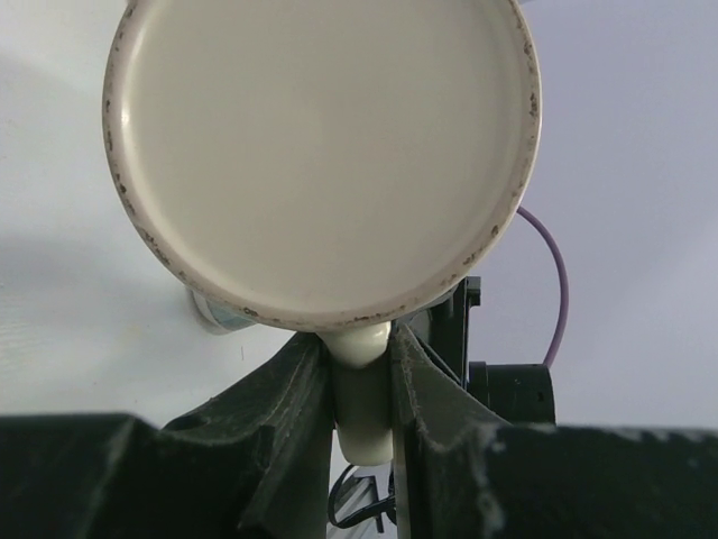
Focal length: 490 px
how far away is the spot at pixel column 26, row 136 from the camera in this shot
Answer in inches. Tell me briefly. About 13.0in.
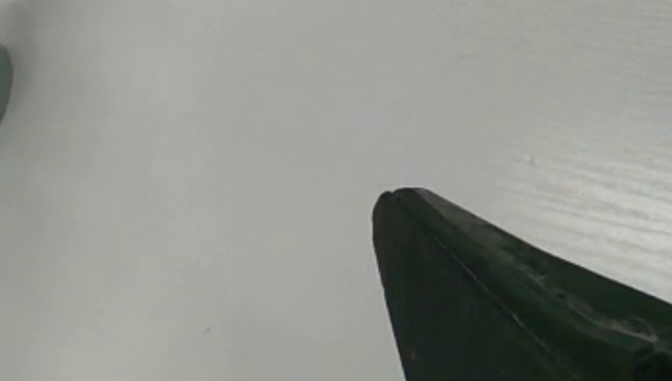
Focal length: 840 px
how far away is the spot at pixel column 263, row 366 from the camera in this shot
Answer in inches. Tell me briefly. About 16.5in.
